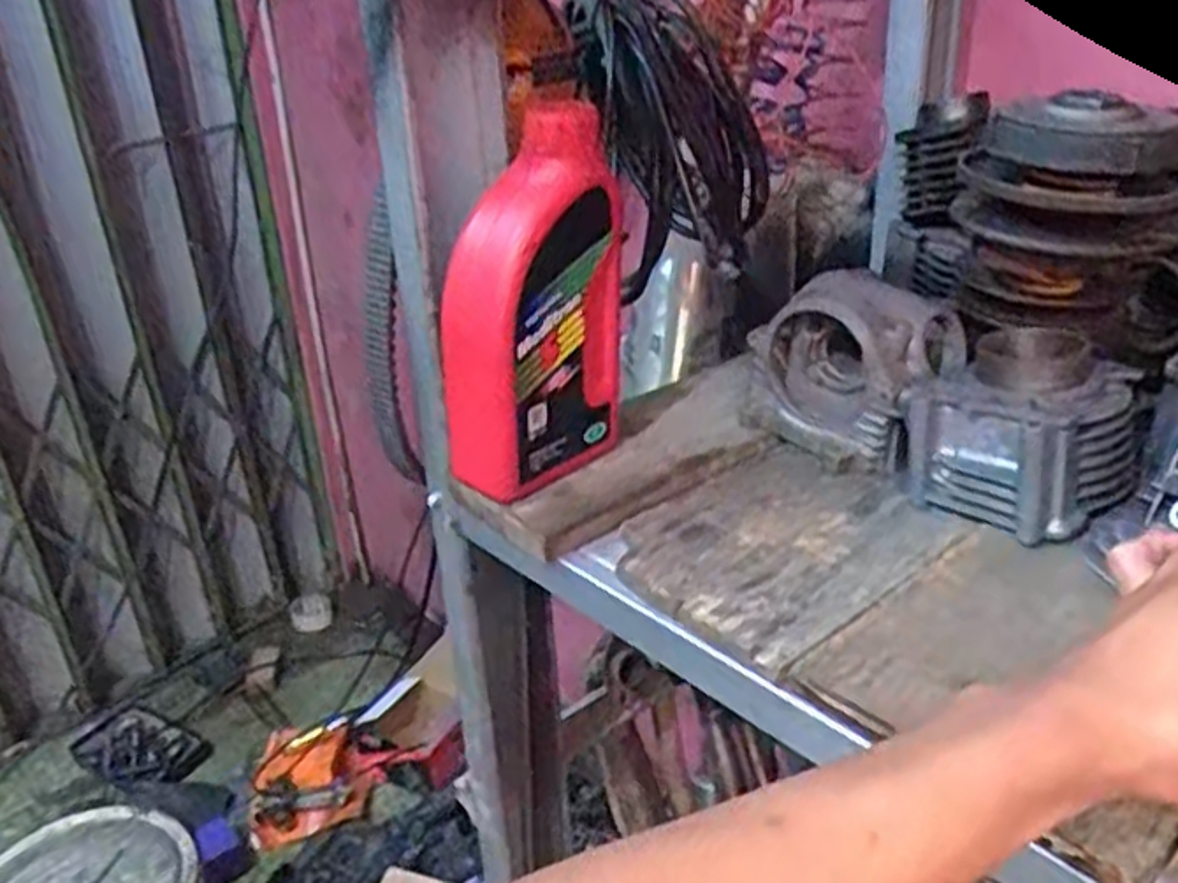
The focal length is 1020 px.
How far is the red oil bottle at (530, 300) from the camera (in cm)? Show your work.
Edge pixels: (530, 105), (530, 495)
Real size: about 23.6 cm
Size in the image = 495 - 105 = 390 px
Depth = focal length * real size / size in the image = 1020 * 23.6 / 390 = 61.7 cm
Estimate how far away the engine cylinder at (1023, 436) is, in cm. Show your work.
Edge pixels: (907, 436), (1136, 436)
Real size: about 13.8 cm
Size in the image = 1136 - 907 = 229 px
Depth = focal length * real size / size in the image = 1020 * 13.8 / 229 = 61.5 cm
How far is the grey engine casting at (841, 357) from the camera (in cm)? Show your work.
Edge pixels: (747, 345), (965, 345)
Real size: about 14.4 cm
Size in the image = 965 - 747 = 218 px
Depth = focal length * real size / size in the image = 1020 * 14.4 / 218 = 67.4 cm
